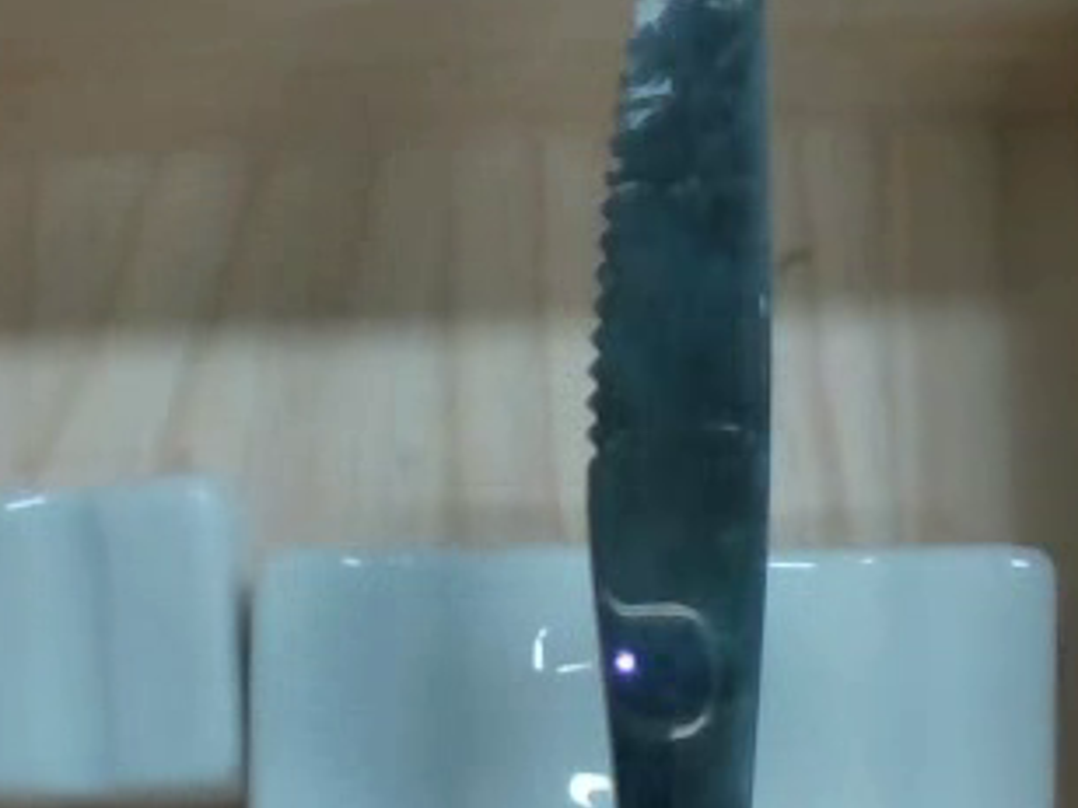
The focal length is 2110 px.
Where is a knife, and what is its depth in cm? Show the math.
Position in the image: (687, 442)
Opposite edges: (593, 397), (768, 401)
Span in pixels = √((768 - 593)² + (401 - 397)²) = 175 px
Real span ≈ 1.4 cm
Depth = focal length × real span / span in pixels = 2110 × 1.4 / 175 = 16.9 cm
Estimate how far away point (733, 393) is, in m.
0.170
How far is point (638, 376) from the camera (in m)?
0.171
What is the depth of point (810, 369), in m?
0.313
